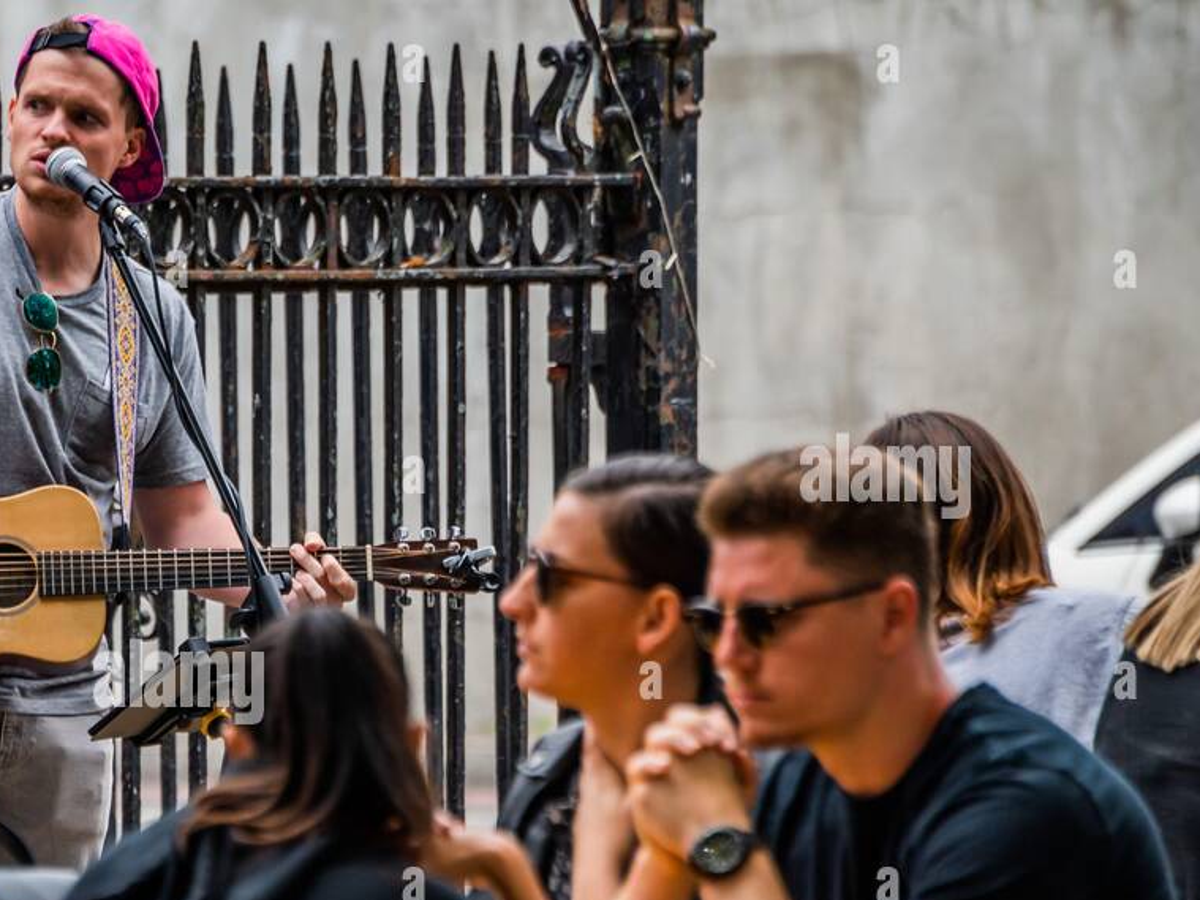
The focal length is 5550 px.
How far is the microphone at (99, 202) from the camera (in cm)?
985.2
